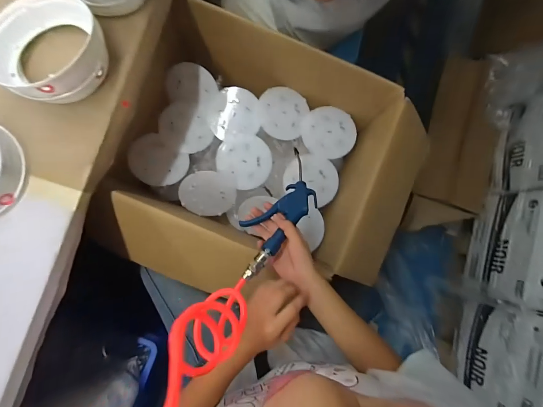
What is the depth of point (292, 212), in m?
0.475
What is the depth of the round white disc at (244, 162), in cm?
68.8
